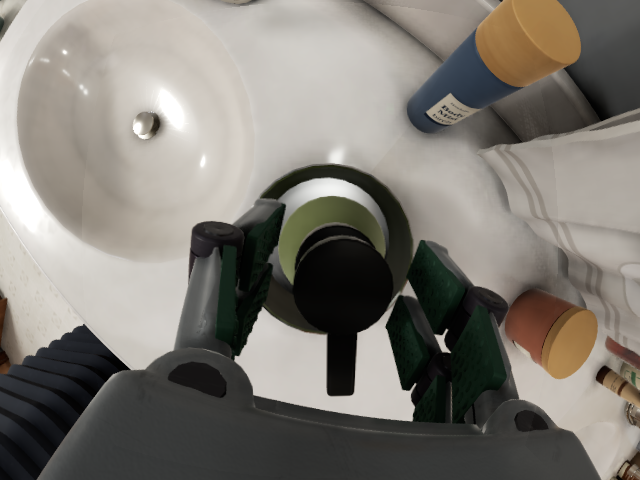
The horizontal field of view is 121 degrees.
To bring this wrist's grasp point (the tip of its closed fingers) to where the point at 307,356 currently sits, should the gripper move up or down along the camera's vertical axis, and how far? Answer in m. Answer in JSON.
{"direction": "down", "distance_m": 0.107}

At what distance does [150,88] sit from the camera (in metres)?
0.390

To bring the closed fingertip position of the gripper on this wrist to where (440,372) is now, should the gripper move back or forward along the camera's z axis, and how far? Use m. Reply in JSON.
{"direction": "back", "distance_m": 0.033}

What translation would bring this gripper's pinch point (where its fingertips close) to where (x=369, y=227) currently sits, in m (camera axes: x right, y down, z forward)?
(0.021, -0.027, 0.053)

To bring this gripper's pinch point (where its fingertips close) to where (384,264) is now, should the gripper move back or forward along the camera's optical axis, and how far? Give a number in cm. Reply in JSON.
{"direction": "back", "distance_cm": 1.8}

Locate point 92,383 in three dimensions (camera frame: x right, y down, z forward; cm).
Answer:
(-37.5, 23.6, 36.2)

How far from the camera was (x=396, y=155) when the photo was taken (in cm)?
28.8

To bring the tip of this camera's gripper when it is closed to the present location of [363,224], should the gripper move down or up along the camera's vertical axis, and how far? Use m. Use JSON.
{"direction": "up", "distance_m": 0.029}

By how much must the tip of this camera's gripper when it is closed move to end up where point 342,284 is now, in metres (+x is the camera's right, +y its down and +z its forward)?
(-0.001, -0.003, -0.017)

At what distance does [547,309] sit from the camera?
253 mm

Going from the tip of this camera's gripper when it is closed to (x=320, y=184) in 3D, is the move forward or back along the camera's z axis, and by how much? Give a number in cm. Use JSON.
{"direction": "forward", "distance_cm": 16.1}

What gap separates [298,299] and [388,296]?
3.4 cm

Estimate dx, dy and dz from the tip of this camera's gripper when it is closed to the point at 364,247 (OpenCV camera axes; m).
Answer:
(0.007, -0.017, -0.019)

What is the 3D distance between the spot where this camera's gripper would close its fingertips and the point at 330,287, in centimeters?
1.8

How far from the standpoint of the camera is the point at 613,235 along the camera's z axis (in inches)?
6.40

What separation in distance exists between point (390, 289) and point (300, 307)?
0.113ft

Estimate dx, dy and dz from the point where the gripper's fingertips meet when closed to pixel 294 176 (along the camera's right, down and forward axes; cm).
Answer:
(-2.9, -7.1, 11.3)

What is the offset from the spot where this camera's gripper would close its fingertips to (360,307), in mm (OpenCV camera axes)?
(6, 6, -16)

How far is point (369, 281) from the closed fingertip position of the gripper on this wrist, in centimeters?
2.0

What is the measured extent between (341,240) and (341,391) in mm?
65
